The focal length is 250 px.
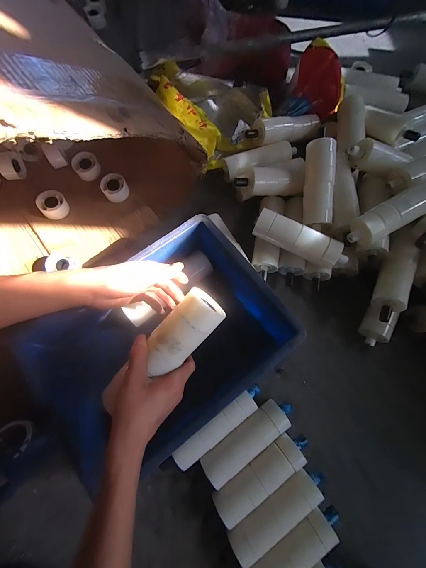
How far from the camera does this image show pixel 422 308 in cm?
56.1

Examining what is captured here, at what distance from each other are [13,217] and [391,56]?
1.30 m

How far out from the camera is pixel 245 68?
0.74 m

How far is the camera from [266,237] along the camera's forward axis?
0.54m

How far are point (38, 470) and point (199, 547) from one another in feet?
1.08

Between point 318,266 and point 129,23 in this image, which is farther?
point 129,23

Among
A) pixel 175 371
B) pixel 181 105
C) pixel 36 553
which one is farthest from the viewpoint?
pixel 181 105

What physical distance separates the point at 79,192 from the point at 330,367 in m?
0.73

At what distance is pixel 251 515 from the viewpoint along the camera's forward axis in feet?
1.41

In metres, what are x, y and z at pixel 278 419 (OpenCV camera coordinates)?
(0.124, 0.258, 0.475)

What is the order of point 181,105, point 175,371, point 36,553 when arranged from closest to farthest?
1. point 175,371
2. point 36,553
3. point 181,105

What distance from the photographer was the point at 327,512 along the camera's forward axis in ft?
1.47

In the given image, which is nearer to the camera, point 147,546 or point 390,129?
point 147,546

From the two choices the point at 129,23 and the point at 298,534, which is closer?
the point at 298,534

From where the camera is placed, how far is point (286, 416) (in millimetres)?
478

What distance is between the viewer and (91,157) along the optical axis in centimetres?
63.1

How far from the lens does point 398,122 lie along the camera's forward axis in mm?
635

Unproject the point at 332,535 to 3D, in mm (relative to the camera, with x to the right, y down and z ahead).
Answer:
(206, 435, 427)

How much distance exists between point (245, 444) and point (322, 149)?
1.989ft

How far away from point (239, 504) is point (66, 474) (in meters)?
0.33

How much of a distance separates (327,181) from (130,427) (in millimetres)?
558

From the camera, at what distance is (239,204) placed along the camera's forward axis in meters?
0.65

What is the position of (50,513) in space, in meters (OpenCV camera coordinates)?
(-0.292, 0.414, 0.440)
